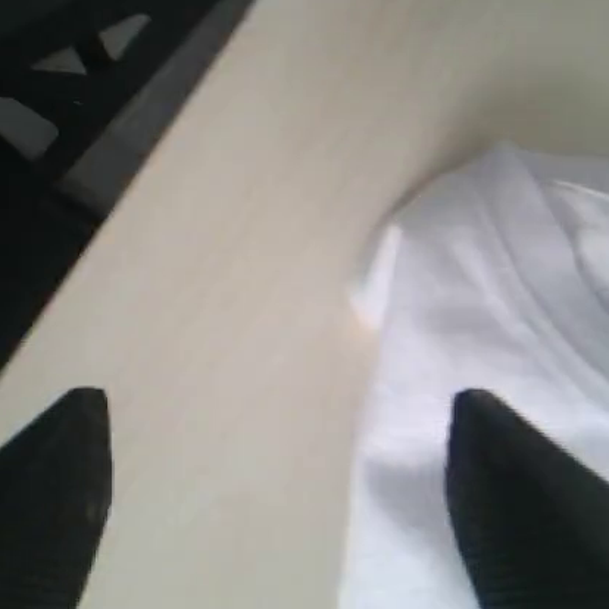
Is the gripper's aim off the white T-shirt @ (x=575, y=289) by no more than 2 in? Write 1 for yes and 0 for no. 0
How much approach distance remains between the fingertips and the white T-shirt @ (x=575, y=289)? The white T-shirt @ (x=575, y=289) is 0.068 m ahead.
